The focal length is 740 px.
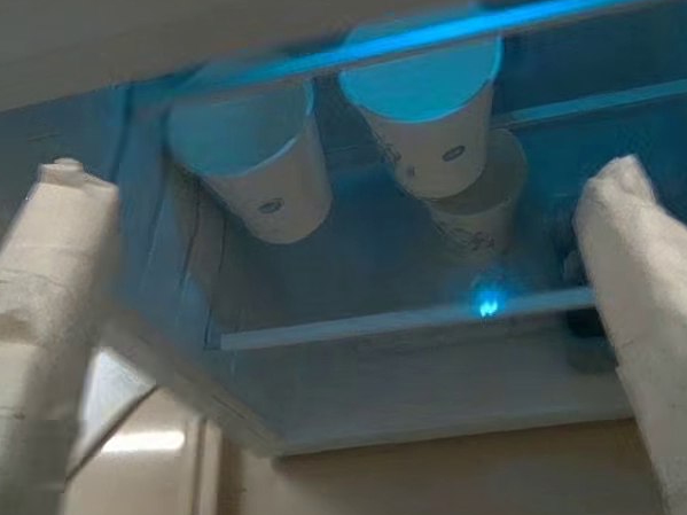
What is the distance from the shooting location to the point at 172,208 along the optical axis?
37.3 cm

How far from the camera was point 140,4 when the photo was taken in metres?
0.168

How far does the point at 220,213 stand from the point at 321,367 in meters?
0.169

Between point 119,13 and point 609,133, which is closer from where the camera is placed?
point 119,13

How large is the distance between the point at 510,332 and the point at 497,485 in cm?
11.0

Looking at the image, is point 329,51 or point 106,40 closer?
point 106,40

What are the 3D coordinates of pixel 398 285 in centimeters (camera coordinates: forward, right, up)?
(56.5, 4.0, -2.0)

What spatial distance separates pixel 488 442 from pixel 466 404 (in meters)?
0.052

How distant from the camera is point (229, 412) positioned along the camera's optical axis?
0.465 meters

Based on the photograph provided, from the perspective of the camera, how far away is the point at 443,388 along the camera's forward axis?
0.524 meters

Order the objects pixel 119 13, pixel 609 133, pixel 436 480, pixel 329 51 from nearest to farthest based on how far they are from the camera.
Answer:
pixel 119 13 → pixel 329 51 → pixel 609 133 → pixel 436 480

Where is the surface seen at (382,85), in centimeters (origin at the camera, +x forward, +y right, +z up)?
(34.3, 1.7, 7.9)

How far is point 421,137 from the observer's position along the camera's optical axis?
354 mm

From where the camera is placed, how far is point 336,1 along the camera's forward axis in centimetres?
17.1

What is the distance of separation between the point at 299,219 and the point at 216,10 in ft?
0.810

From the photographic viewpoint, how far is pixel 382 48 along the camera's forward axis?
313mm

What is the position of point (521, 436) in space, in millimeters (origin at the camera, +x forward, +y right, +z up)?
(546, 126, -128)

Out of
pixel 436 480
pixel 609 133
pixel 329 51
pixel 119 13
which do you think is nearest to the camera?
pixel 119 13

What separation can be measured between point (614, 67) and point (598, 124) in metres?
0.045

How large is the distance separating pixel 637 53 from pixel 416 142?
0.180 m

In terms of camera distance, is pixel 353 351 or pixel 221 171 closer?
pixel 221 171

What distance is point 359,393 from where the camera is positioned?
534mm

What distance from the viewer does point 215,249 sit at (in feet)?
1.370
